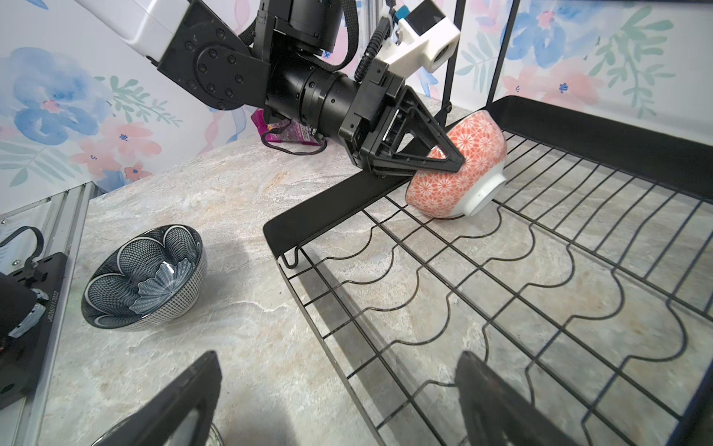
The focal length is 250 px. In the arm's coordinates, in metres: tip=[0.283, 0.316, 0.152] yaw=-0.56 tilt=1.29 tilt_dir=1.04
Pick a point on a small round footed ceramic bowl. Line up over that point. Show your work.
Small round footed ceramic bowl: pixel (476, 141)
Spot straight below the gripper: (361, 439)
Error right in the picture ≈ 0.125 m
Error up in the picture ≈ 0.188 m
Picture right, in the arm's axes = (cos(yaw), sin(yaw)) = (cos(-0.56), sin(-0.56)) = (0.847, -0.531)
Picture up, in the arm's axes = (-sin(yaw), cos(yaw)) = (0.531, 0.847)
Move = error right × picture right + error up × picture up = 0.125 × (0.847, -0.531) + 0.188 × (0.531, 0.847) = (0.206, 0.093) m
Target = tip + move = (0.283, 0.316) + (0.206, 0.093) = (0.489, 0.409) m
Distance to move = √(0.206² + 0.093²) = 0.226 m
Lined up before moving (within 0.02 m)? 0.226 ≥ 0.02, so no
